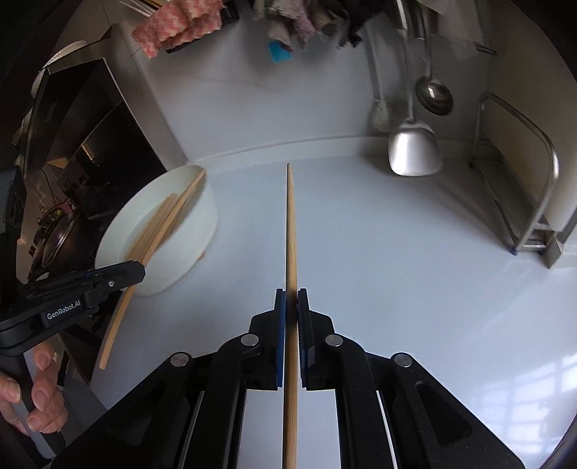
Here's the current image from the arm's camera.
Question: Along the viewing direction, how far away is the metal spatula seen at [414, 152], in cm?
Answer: Close to 28.9 cm.

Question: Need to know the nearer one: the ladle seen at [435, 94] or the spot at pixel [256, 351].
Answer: Should be the spot at pixel [256, 351].

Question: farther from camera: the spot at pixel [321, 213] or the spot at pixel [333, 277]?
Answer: The spot at pixel [321, 213], by depth.

